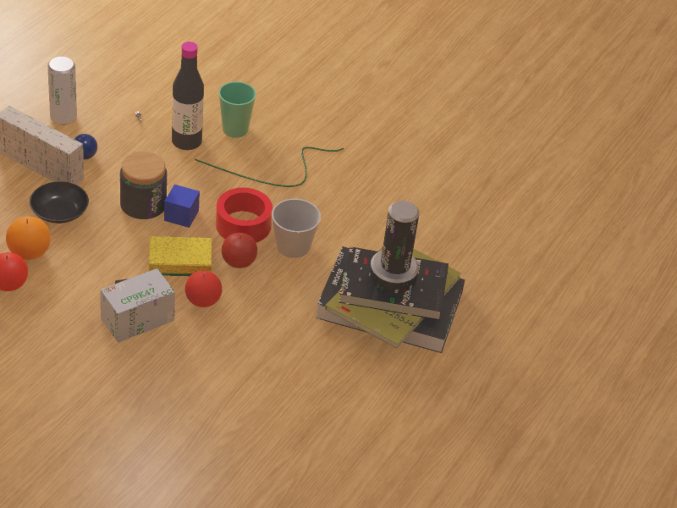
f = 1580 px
The camera sees the can @ [399, 237] at a depth of 269cm.
The distance between the lens and the bottle @ [188, 101] is 302cm.
Out of the surface at [385, 450] and the surface at [297, 41], closest to the camera is the surface at [385, 450].
From the bottle @ [188, 101] to the surface at [451, 218] it is 55cm.
The can @ [399, 237] and the surface at [385, 450] are 36cm apart.
The surface at [451, 218] lies at roughly 303cm from the camera.
The vector from the surface at [176, 168] to the surface at [74, 179] has a length of 20cm.
The surface at [433, 158] appears at a camera distance of 315cm.
